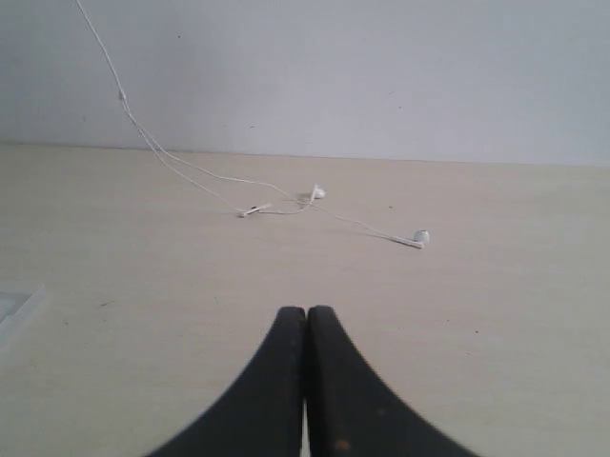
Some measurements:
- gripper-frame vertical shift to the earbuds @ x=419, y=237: down 13.7 cm
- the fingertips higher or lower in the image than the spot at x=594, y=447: higher
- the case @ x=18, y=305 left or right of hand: left
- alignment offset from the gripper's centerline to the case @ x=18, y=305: left 24.5 cm, down 15.0 cm
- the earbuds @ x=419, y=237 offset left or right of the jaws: right 13.2 cm
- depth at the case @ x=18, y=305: 41.3 cm
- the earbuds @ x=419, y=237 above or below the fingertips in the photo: above
